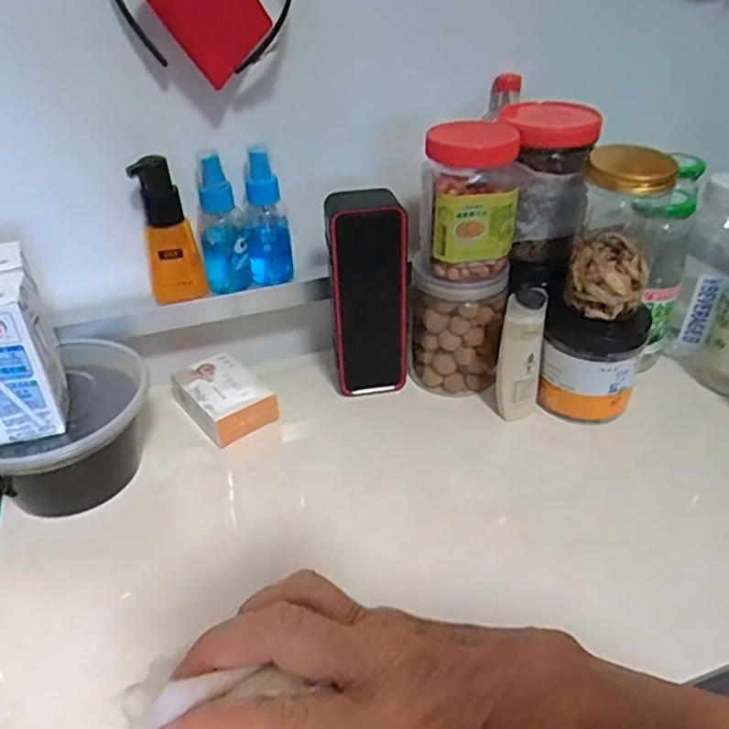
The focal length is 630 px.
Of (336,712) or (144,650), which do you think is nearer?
(336,712)

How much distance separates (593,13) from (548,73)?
0.519ft

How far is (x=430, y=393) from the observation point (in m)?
0.571

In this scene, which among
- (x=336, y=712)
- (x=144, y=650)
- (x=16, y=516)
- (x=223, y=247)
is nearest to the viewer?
(x=336, y=712)

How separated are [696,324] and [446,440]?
25.7 cm

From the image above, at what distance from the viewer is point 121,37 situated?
1.473 feet

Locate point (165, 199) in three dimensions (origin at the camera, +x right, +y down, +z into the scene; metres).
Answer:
(-0.159, -0.132, 0.499)

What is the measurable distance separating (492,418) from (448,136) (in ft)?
0.782

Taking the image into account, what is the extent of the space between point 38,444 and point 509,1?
0.750 m

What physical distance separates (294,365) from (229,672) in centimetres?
40.1

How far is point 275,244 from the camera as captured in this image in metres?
0.544

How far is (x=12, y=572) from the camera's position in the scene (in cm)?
43.2

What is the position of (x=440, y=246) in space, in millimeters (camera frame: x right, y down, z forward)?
(59, -92, 491)

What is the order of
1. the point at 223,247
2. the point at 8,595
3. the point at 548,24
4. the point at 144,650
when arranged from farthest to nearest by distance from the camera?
1. the point at 548,24
2. the point at 223,247
3. the point at 8,595
4. the point at 144,650

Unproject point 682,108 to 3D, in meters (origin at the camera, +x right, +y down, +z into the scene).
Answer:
(0.319, -0.256, 0.627)

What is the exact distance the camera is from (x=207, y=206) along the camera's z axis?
516 mm

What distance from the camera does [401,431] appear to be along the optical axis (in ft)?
1.777

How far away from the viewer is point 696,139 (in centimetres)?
73.7

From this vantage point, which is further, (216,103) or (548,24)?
(548,24)

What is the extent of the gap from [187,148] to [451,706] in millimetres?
437

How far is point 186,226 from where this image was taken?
0.521m

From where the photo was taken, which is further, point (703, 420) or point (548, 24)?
point (548, 24)

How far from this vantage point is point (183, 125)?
489 mm
